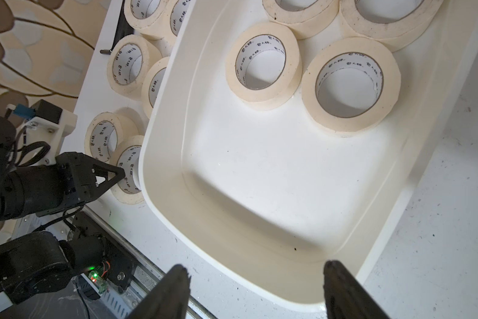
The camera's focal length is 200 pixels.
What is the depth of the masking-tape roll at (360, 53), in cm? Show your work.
Actual size ~ 11.6 cm
Edges: (330, 44), (372, 127)
Apparent size = sqrt((372 - 330)**2 + (127 - 44)**2) = 93 px
Distance = focal length * actual size / apparent size = 200 * 11.6 / 93 = 24.9 cm
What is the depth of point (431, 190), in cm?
25.5
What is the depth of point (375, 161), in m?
0.276
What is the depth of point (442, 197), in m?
0.252
